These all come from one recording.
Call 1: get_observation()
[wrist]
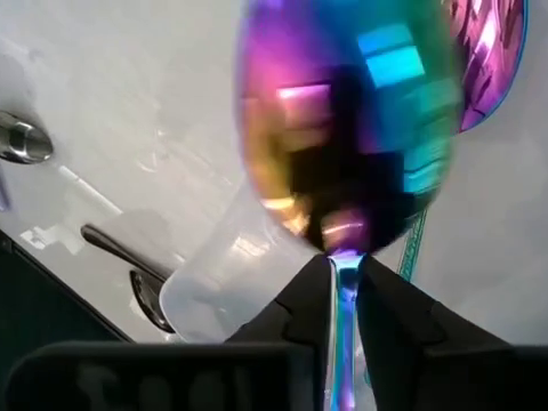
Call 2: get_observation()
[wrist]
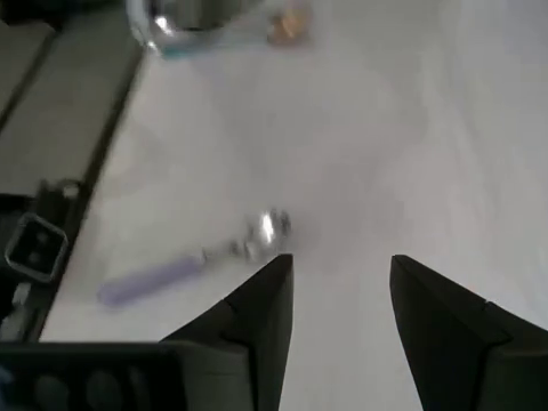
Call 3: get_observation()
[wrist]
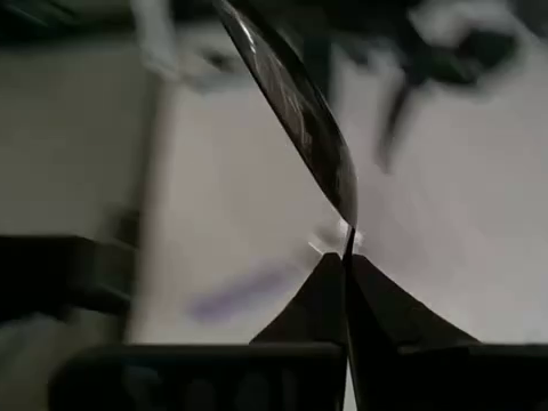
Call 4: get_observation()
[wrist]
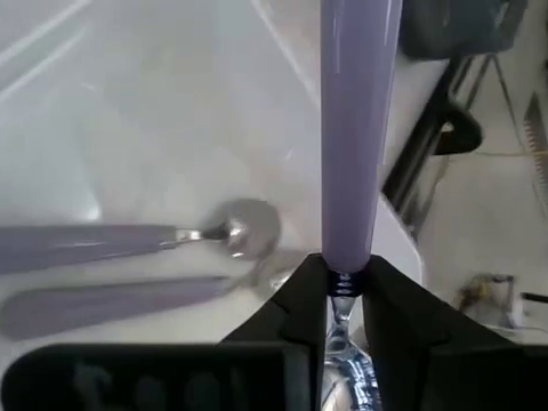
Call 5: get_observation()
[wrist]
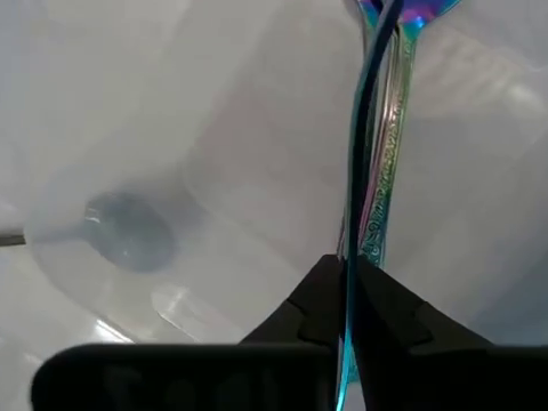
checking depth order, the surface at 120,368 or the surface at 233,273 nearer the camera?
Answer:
the surface at 120,368
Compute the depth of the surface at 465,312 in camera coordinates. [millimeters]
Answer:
approx. 175mm
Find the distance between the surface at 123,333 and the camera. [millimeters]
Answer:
approx. 219mm
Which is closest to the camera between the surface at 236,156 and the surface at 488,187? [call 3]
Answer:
the surface at 488,187
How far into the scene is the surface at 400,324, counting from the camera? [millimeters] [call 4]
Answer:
approx. 67mm
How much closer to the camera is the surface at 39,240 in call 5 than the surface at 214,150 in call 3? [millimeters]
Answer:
221mm
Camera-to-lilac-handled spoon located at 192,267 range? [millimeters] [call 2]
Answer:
approx. 293mm
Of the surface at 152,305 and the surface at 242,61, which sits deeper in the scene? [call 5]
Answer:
the surface at 152,305
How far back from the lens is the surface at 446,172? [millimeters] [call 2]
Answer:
approx. 284mm
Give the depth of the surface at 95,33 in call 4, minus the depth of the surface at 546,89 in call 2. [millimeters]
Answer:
-124mm
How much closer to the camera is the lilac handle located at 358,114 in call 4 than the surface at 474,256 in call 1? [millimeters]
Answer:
106mm
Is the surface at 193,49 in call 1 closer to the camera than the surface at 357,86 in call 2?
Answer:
yep
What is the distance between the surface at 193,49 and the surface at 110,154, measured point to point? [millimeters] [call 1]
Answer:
approx. 115mm
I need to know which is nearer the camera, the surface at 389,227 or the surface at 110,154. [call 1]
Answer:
the surface at 389,227
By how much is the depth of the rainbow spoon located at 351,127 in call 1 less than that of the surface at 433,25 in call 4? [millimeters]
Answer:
219mm
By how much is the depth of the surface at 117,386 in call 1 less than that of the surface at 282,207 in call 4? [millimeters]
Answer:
214mm
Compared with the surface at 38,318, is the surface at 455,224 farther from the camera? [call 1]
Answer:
nope
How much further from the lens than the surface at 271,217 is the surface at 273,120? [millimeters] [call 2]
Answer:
approx. 83mm
